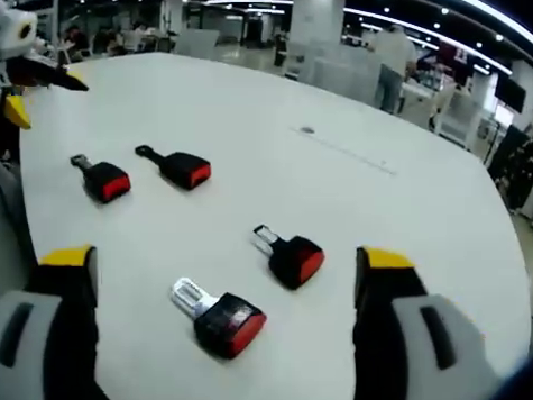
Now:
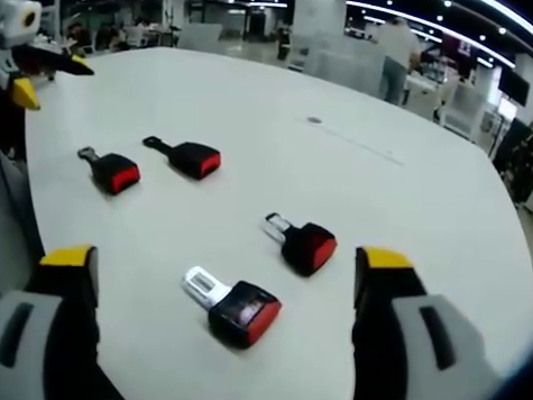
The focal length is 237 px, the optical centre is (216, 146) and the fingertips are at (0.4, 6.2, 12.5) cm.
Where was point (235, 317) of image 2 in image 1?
[221, 327]
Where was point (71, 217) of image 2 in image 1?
[63, 224]
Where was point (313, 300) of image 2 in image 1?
[299, 313]
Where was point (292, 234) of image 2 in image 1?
[279, 247]
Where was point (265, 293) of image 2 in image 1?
[249, 306]
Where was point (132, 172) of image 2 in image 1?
[123, 181]
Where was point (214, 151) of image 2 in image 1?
[205, 161]
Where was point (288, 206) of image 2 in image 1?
[277, 217]
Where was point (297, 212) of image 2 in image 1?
[286, 223]
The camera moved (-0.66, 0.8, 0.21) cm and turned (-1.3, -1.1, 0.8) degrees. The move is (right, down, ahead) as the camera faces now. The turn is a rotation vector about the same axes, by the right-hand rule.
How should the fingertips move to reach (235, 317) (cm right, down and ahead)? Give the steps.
Same point in image 1: (221, 327)
Lens distortion: too large to triangulate
Estimated depth ≈ 14.3 cm
Right of the camera ≈ 1.4 cm
Down from the camera ≈ 12.8 cm
Offset = (right, down, depth) - fingertips = (1.4, 12.8, 14.3) - (0.4, 6.2, 12.5) = (1.0, 6.6, 1.8) cm
If I closed now, would that point be between the fingertips? no
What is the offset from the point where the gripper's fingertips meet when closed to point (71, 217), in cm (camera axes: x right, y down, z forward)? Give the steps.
Same point in image 1: (63, 224)
Lens distortion: too large to triangulate
Estimated depth ≈ 24.5 cm
Right of the camera ≈ -18.1 cm
Down from the camera ≈ 8.9 cm
Offset = (right, down, depth) - fingertips = (-18.1, 8.9, 24.5) - (0.4, 6.2, 12.5) = (-18.5, 2.7, 12.0) cm
If I closed now, would that point be between the fingertips? no
